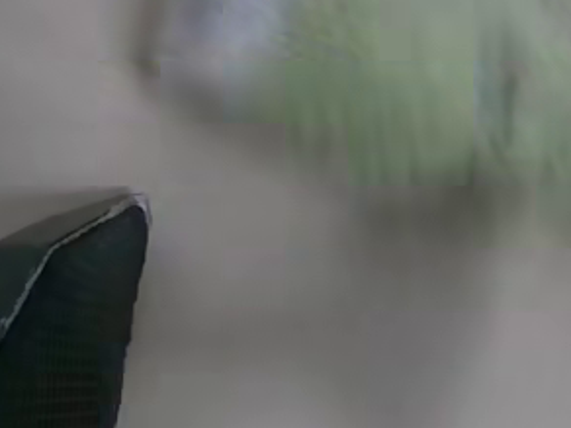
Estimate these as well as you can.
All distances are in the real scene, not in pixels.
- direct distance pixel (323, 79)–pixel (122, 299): 4 cm.
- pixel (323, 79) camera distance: 11 cm.
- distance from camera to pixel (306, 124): 11 cm.
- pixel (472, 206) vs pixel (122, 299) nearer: Pixel (122, 299).
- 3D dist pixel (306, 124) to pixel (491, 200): 3 cm.
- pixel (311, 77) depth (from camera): 11 cm.
